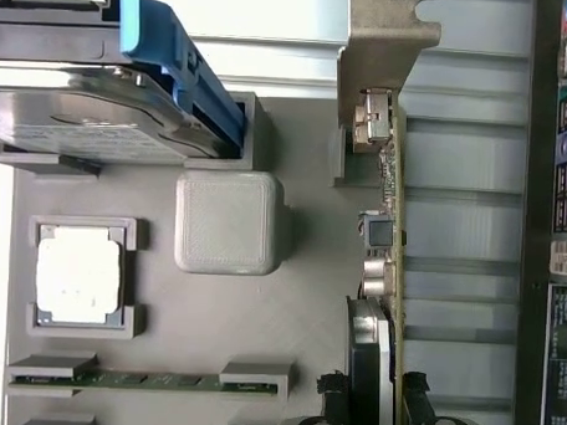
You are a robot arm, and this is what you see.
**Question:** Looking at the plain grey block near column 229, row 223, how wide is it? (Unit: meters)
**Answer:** About 0.029 m.

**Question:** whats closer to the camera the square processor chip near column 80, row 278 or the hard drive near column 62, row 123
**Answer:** The hard drive.

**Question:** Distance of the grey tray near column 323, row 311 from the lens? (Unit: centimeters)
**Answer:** About 27.6 cm.

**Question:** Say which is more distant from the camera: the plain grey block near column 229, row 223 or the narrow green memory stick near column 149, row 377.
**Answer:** The narrow green memory stick.

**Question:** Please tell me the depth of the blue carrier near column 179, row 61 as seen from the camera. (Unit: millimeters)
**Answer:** About 132 mm.

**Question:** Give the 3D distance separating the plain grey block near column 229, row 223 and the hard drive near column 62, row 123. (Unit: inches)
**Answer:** About 3.3 in.

